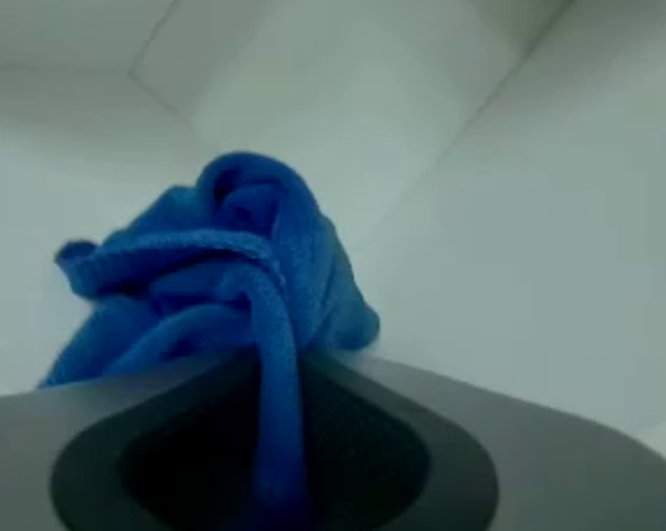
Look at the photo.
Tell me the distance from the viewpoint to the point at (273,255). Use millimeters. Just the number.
101
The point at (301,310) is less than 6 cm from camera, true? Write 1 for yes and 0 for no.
0
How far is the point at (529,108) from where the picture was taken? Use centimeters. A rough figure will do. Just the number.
20
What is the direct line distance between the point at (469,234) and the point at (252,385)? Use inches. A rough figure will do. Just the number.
5
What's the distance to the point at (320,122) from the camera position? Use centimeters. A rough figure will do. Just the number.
27
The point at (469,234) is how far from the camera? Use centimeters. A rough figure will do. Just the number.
19
